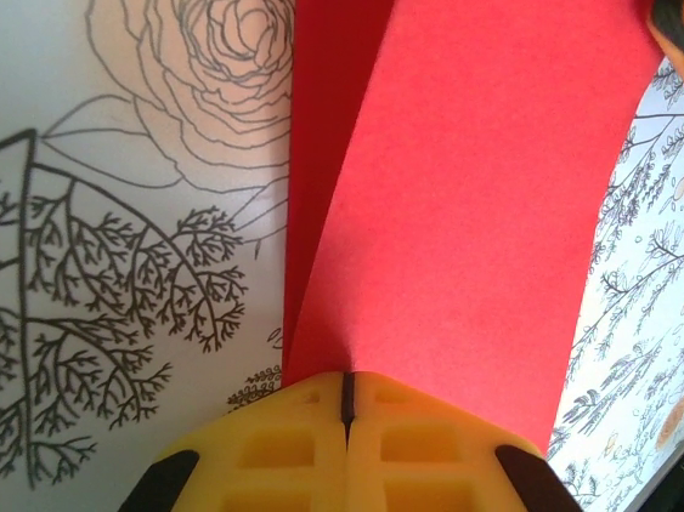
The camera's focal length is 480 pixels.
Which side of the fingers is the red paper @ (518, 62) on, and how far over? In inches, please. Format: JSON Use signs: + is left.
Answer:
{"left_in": -1.3}
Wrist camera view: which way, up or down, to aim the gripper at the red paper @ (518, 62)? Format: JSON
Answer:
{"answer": "up"}
